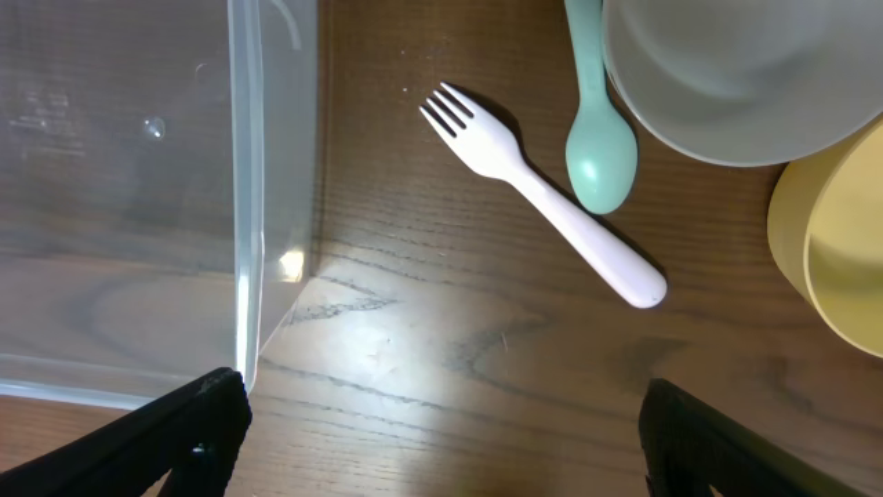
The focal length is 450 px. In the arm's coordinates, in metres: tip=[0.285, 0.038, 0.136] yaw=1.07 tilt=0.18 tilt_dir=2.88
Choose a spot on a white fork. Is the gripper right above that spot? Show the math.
White fork: at (538, 195)
Where the gripper would land: (451, 241)
Gap right in the picture ≈ 0.044 m
Gap up in the picture ≈ 0.025 m
Picture right, in the arm's axes = (cos(yaw), sin(yaw)) = (cos(1.07), sin(1.07)) = (0.480, 0.877)
Picture up, in the arm's axes = (-sin(yaw), cos(yaw)) = (-0.877, 0.480)
Move = gap right × picture right + gap up × picture up = 0.044 × (0.480, 0.877) + 0.025 × (-0.877, 0.480) = (-0.001, 0.051) m
Goal = tip + move = (0.285, 0.038) + (-0.001, 0.051) = (0.284, 0.089) m
Length of the move = √((-0.001)² + 0.051²) = 0.051 m
Lined up (within 0.02 m)? 0.051 ≥ 0.02, so no
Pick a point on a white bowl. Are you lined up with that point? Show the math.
White bowl: at (745, 68)
Where the gripper would land: (451, 241)
Gap right in the picture ≈ 0.136 m
Gap up in the picture ≈ 0.086 m
Picture right, in the arm's axes = (cos(yaw), sin(yaw)) = (cos(1.07), sin(1.07)) = (0.480, 0.877)
Picture up, in the arm's axes = (-sin(yaw), cos(yaw)) = (-0.877, 0.480)
Move = gap right × picture right + gap up × picture up = 0.136 × (0.480, 0.877) + 0.086 × (-0.877, 0.480) = (-0.010, 0.161) m
Goal = tip + move = (0.285, 0.038) + (-0.010, 0.161) = (0.275, 0.199) m
Length of the move = √((-0.010)² + 0.161²) = 0.161 m
Lined up (within 0.02 m)? 0.161 ≥ 0.02, so no
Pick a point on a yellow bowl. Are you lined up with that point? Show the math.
Yellow bowl: at (835, 235)
Where the gripper would land: (451, 241)
Gap right in the picture ≈ 0.192 m
Gap up in the picture ≈ 0.008 m
Picture right, in the arm's axes = (cos(yaw), sin(yaw)) = (cos(1.07), sin(1.07)) = (0.480, 0.877)
Picture up, in the arm's axes = (-sin(yaw), cos(yaw)) = (-0.877, 0.480)
Move = gap right × picture right + gap up × picture up = 0.192 × (0.480, 0.877) + 0.008 × (-0.877, 0.480) = (0.085, 0.172) m
Goal = tip + move = (0.285, 0.038) + (0.085, 0.172) = (0.370, 0.210) m
Length of the move = √(0.085² + 0.172²) = 0.192 m
Lined up (within 0.02 m)? 0.192 ≥ 0.02, so no
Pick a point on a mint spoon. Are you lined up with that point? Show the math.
Mint spoon: at (600, 137)
Where the gripper would land: (451, 241)
Gap right in the picture ≈ 0.071 m
Gap up in the picture ≈ 0.055 m
Picture right, in the arm's axes = (cos(yaw), sin(yaw)) = (cos(1.07), sin(1.07)) = (0.480, 0.877)
Picture up, in the arm's axes = (-sin(yaw), cos(yaw)) = (-0.877, 0.480)
Move = gap right × picture right + gap up × picture up = 0.071 × (0.480, 0.877) + 0.055 × (-0.877, 0.480) = (-0.014, 0.089) m
Goal = tip + move = (0.285, 0.038) + (-0.014, 0.089) = (0.271, 0.127) m
Length of the move = √((-0.014)² + 0.089²) = 0.090 m
Lined up (within 0.02 m)? 0.090 ≥ 0.02, so no
